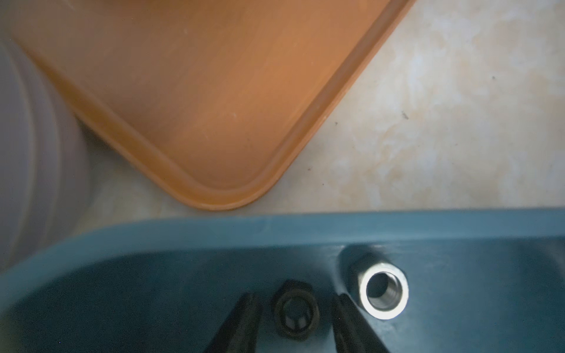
The orange tray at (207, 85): nearer than 5 centimeters to the end effector's fingertips?
no

What is the distance between the camera and the black nut? A rough figure will do.
9 centimeters

